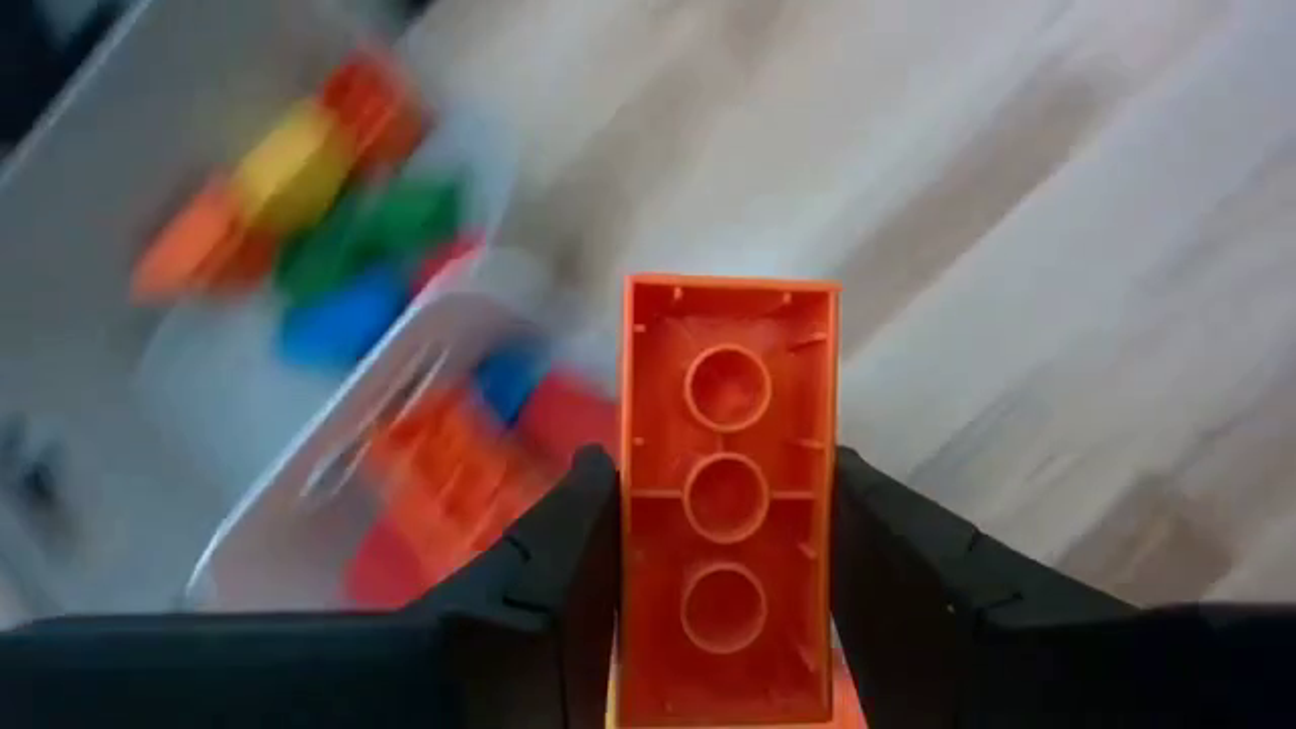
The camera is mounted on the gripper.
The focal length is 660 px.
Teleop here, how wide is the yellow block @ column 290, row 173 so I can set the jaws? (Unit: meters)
0.049 meters
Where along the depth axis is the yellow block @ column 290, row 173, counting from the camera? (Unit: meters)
0.247 meters
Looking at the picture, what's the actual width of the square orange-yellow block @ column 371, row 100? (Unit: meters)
0.032 meters
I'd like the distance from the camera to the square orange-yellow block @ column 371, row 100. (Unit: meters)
0.245 meters
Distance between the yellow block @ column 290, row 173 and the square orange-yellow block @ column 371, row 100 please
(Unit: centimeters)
4.2 centimeters
